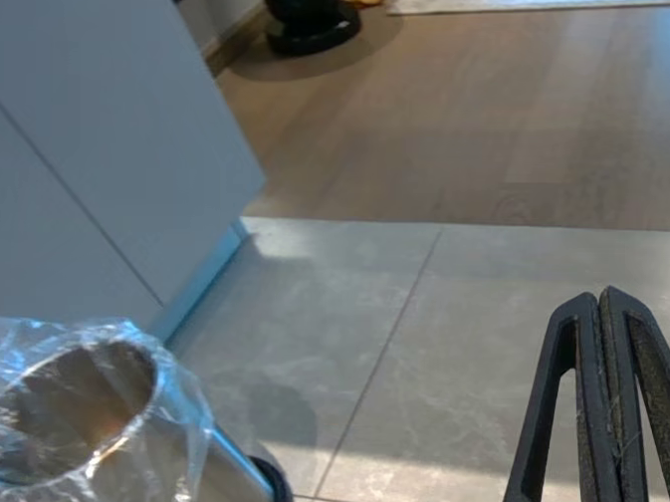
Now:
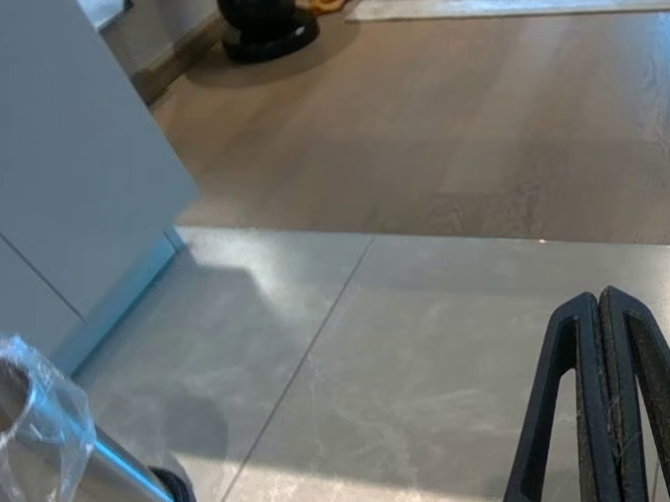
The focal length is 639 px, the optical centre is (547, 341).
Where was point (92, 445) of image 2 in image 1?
[209, 430]
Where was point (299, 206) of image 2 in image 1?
[363, 196]
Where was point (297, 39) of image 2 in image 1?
[340, 32]
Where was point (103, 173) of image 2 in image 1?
[183, 160]
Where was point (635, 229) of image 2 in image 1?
out of view
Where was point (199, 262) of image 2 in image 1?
[265, 252]
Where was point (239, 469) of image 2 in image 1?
[331, 457]
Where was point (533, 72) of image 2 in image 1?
[587, 64]
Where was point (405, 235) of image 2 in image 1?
[476, 225]
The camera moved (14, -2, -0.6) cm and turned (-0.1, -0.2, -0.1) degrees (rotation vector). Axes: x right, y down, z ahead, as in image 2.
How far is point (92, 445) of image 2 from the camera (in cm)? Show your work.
In image 1: (209, 430)
Lens distortion: small
With the camera's turn undone = (209, 430) rotated by (0.1, 0.2, 0.1) degrees = (212, 428)
Shift in x = 212 − 92 = 120 px
Pixels from centre = 212 − 547 = -335 px
Depth = (focal length × move right − pixels from centre × move ahead) / shift = (639 × 14 − (-335) × (-0.6)) / 120 = (8946 − 201) / 120 = 8745 / 120 = 72.9 cm
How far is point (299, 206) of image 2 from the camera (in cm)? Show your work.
In image 1: (363, 196)
Lens distortion: small
With the camera's turn undone = (363, 196) rotated by (0.1, 0.2, 0.1) degrees = (366, 195)
Shift in x = 366 − 299 = 67 px
Pixels from centre = 366 − 547 = -181 px
Depth = (focal length × move right − pixels from centre × move ahead) / shift = (639 × 14 − (-181) × (-0.6)) / 67 = (8946 − 108.6) / 67 = 8837.4 / 67 = 131.9 cm
